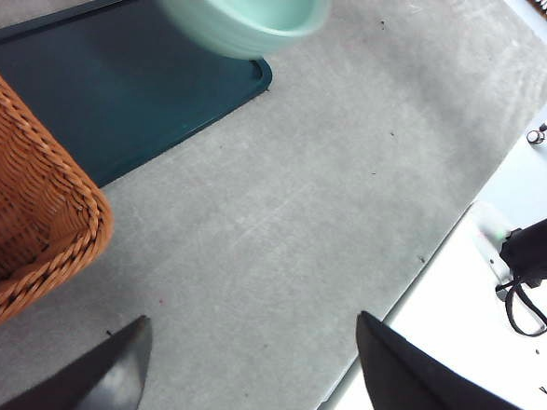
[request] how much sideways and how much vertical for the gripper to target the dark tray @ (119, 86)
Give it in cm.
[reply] left 12.5, then up 5.3
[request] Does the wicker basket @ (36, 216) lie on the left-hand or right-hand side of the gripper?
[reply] left
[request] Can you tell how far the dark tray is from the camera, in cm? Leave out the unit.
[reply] 38.7
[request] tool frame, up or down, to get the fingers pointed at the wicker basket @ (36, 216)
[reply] down
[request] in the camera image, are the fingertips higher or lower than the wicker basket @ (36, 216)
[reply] lower
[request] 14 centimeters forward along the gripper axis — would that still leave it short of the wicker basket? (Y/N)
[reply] Y
